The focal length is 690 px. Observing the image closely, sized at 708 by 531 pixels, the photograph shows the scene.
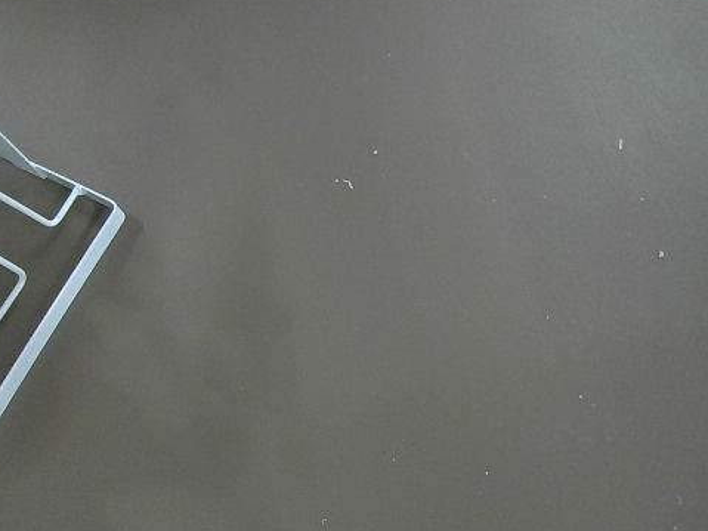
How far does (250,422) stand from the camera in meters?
0.359

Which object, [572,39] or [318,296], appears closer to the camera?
[318,296]

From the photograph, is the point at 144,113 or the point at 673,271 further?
the point at 144,113

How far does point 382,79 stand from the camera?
1.397 feet

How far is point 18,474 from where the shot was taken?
353 millimetres

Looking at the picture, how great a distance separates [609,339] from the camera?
1.217 ft

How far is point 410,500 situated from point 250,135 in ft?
0.745

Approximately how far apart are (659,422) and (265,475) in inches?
8.22

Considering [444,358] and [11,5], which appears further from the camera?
[11,5]

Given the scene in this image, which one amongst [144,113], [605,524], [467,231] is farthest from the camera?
[144,113]

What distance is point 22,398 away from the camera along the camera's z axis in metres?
0.365

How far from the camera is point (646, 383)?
363 millimetres

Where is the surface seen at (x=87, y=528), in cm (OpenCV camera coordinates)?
(-13.3, 13.1, 34.3)

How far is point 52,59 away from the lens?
0.433 metres

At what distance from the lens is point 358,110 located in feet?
1.375

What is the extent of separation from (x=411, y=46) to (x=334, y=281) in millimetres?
161

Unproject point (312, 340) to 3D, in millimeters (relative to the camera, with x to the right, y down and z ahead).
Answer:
(-22, 41, 373)

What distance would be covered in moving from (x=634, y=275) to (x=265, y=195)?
0.707 feet

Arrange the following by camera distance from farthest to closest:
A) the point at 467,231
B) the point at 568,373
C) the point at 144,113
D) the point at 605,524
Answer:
the point at 144,113 → the point at 467,231 → the point at 568,373 → the point at 605,524

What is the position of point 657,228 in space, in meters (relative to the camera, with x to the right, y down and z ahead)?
(0.175, -0.021, 0.392)

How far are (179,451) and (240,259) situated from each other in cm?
10.8

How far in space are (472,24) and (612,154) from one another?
0.398 ft

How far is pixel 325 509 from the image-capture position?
34.5 cm
